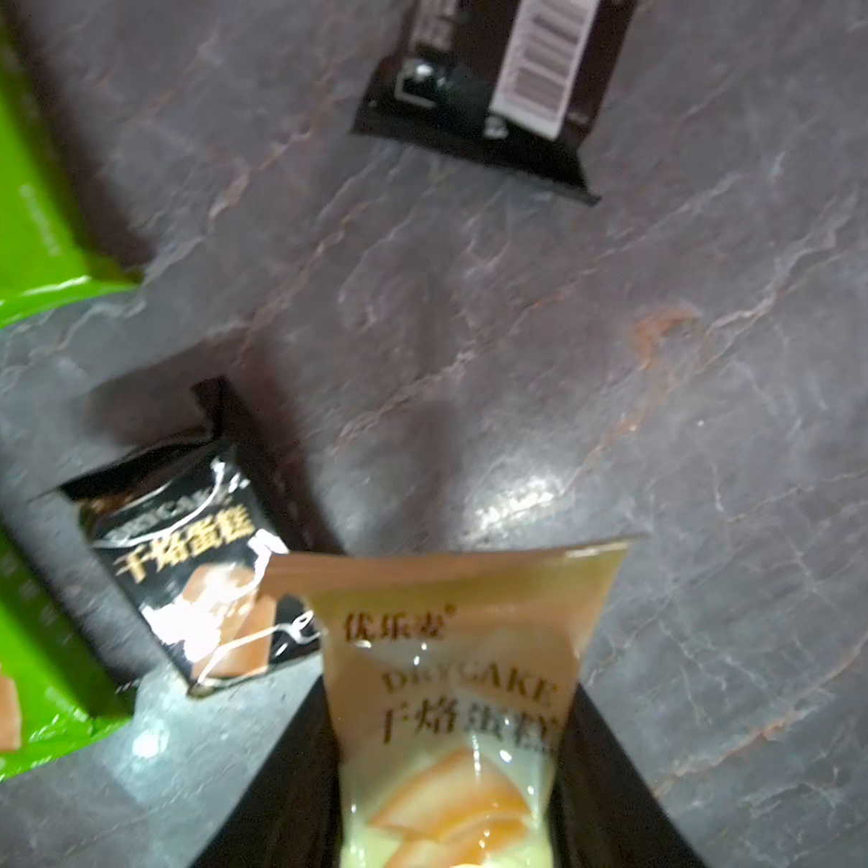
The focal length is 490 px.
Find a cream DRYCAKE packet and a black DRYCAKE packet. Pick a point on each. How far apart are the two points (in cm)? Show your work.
Cream DRYCAKE packet: at (456, 637), depth ≈ 7.5 cm
Black DRYCAKE packet: at (186, 511), depth ≈ 11.1 cm
Difference across the image ≈ 6.2 cm
Depth difference = 11.1 − 7.5 = 3.6 cm
Total distance = √(difference across the image² + depth difference²) = √(6.2² + 3.6²) = 7.2 cm
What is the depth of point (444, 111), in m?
0.10
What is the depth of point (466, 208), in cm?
11.8
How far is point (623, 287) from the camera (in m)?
0.13
